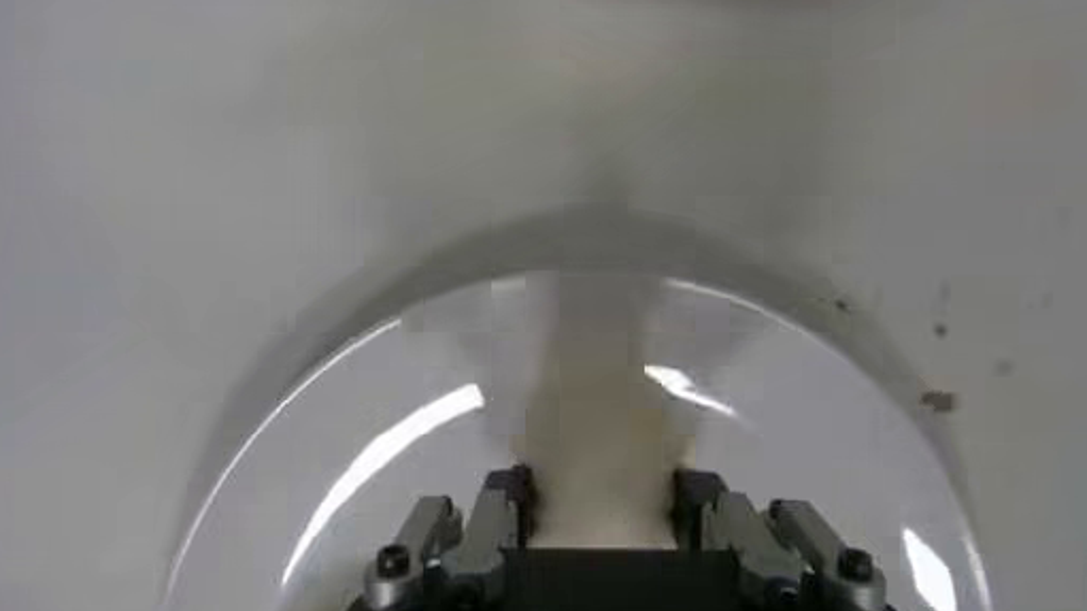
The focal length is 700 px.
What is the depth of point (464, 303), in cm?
25.8
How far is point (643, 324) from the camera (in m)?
0.269
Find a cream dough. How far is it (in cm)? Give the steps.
Location: (600, 456)
Edges: (526, 411), (673, 411)
Size in the image = 673 - 526 = 147 px
Real size: about 5.8 cm
Distance from the camera = focal length * real size / size in the image = 700 * 5.8 / 147 = 27.6 cm
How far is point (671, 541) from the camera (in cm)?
28.2
